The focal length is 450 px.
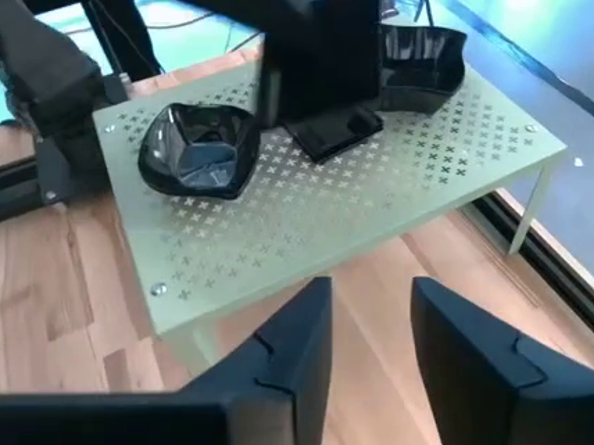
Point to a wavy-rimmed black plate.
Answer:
[201, 147]

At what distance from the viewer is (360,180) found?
323mm

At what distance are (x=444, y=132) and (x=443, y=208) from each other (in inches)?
2.89

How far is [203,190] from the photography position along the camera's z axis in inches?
12.03

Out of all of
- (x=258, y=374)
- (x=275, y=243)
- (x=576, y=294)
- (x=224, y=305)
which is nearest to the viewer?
(x=258, y=374)

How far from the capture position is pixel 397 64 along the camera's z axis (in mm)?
374

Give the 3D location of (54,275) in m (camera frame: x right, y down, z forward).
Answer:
(-0.251, 0.055, 0.490)

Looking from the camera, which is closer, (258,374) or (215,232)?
(258,374)

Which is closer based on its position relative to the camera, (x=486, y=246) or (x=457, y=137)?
(x=457, y=137)

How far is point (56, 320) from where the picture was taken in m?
0.457

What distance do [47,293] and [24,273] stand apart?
0.043m

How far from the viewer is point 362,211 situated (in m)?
0.307

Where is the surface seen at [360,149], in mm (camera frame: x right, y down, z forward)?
(49, -57, 343)

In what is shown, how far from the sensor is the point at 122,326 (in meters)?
0.445

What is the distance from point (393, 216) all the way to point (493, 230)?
21.4 cm

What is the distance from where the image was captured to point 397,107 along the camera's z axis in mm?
354

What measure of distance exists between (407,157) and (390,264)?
15.1cm

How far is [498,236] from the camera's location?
45.5cm
